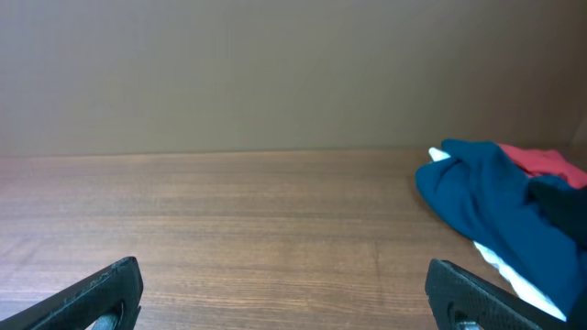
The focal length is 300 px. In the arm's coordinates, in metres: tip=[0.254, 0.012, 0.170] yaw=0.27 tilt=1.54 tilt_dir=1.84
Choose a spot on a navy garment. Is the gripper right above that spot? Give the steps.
Navy garment: at (471, 184)
Spot straight below the gripper: below the image
Gap right in the image ≈ 0.232 m
Gap up in the image ≈ 0.274 m
Image right, in the arm's axes = (cos(yaw), sin(yaw)) = (cos(0.27), sin(0.27)) = (0.964, 0.267)
Image up, in the arm's axes = (-sin(yaw), cos(yaw)) = (-0.267, 0.964)
Move = gap right * image right + gap up * image up = 0.232 * (0.964, 0.267) + 0.274 * (-0.267, 0.964) = (0.150, 0.326) m
Goal = tip + move = (0.254, 0.012) + (0.150, 0.326) = (0.404, 0.338) m
Length of the move = sqrt(0.150^2 + 0.326^2) = 0.359 m
Lined up (within 0.02 m)? 0.359 >= 0.02, so no
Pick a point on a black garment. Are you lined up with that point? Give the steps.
Black garment: at (563, 203)
Spot straight below the gripper: below the image
Gap right in the image ≈ 0.299 m
Gap up in the image ≈ 0.212 m
Image right, in the arm's axes = (cos(yaw), sin(yaw)) = (cos(0.27), sin(0.27)) = (0.964, 0.267)
Image up, in the arm's axes = (-sin(yaw), cos(yaw)) = (-0.267, 0.964)
Move = gap right * image right + gap up * image up = 0.299 * (0.964, 0.267) + 0.212 * (-0.267, 0.964) = (0.232, 0.284) m
Goal = tip + move = (0.254, 0.012) + (0.232, 0.284) = (0.486, 0.296) m
Length of the move = sqrt(0.232^2 + 0.284^2) = 0.367 m
Lined up (within 0.02 m)? 0.367 >= 0.02, so no
